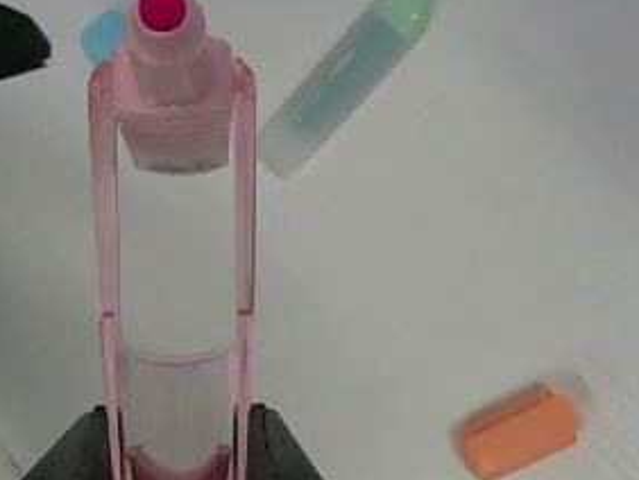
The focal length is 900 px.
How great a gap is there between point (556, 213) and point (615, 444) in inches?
3.45

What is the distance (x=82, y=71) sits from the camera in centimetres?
42.1

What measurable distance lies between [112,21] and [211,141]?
294 mm

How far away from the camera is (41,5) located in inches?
16.95

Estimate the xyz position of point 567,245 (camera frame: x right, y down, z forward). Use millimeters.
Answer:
(91, 3, 346)

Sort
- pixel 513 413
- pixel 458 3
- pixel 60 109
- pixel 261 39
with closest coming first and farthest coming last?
pixel 513 413, pixel 458 3, pixel 261 39, pixel 60 109

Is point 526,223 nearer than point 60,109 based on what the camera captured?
Yes

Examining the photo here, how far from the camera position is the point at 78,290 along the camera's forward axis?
416 millimetres

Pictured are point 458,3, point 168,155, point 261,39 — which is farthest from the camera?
point 261,39

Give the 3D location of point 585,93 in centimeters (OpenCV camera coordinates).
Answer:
(9.7, -5.3, 34.7)

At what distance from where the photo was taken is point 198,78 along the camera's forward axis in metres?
0.14

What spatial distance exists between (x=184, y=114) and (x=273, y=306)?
9.93 inches

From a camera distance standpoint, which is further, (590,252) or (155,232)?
(590,252)

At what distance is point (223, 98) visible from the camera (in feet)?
0.45

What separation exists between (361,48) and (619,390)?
16.4 centimetres

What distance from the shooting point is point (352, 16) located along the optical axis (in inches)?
14.86

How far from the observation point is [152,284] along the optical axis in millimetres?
143

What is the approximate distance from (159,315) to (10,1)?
1.137ft

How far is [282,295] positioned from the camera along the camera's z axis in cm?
38.2

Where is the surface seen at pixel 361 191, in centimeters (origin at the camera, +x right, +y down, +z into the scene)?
(1.6, -1.9, 37.3)

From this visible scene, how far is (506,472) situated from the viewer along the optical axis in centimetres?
33.7

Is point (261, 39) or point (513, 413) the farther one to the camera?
point (261, 39)
